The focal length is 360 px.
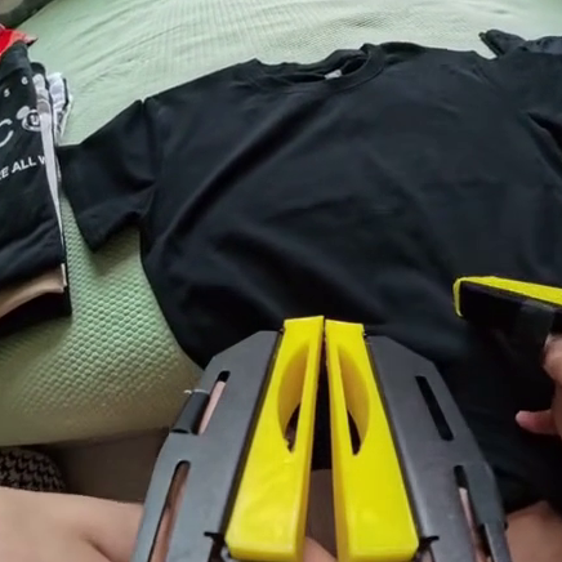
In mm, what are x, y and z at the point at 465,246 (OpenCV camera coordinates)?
(186, -40, 337)

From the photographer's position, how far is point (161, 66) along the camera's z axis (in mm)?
597

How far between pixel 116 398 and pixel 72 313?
0.361 feet

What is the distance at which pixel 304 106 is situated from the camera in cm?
48.3

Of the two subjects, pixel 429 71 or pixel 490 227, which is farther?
pixel 429 71

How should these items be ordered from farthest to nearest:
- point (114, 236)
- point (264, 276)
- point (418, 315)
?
point (114, 236)
point (264, 276)
point (418, 315)

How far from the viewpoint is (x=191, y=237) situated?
39.9 cm

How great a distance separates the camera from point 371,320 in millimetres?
317

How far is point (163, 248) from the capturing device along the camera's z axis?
1.306 ft

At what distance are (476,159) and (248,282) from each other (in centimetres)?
31.4

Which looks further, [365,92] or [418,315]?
[365,92]

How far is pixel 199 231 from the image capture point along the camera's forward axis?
1.314 ft

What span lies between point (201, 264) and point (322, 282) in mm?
129

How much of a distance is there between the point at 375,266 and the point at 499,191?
0.185 metres

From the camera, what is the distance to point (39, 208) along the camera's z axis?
37.8cm

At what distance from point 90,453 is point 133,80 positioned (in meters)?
0.776

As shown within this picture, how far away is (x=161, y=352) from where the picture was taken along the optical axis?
364 millimetres

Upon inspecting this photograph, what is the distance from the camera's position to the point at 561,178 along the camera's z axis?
1.203ft

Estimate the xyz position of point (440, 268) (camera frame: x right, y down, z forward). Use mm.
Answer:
(153, -15, 329)

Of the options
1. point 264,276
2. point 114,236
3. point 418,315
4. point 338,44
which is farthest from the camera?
point 338,44

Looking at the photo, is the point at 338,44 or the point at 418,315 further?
the point at 338,44

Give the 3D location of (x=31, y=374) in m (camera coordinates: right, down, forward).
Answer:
(-0.296, 0.095, 0.361)

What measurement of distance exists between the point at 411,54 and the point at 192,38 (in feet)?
1.386
